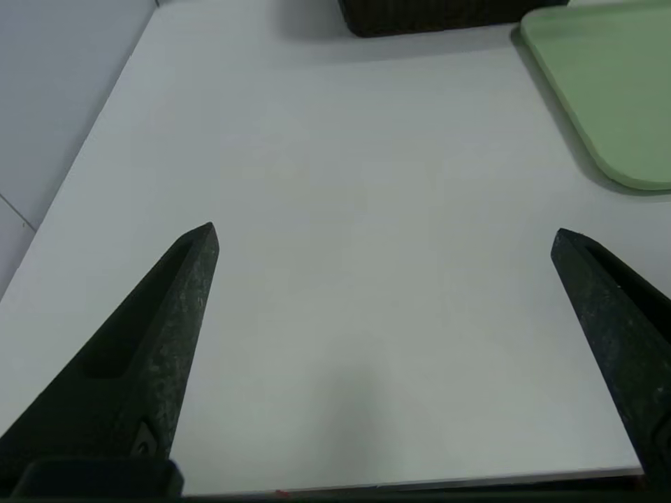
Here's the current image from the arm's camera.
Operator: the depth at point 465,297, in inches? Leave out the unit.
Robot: 10.5
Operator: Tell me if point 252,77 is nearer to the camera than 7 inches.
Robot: no
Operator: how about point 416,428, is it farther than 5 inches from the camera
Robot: yes
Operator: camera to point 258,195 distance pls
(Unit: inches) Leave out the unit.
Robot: 13.8
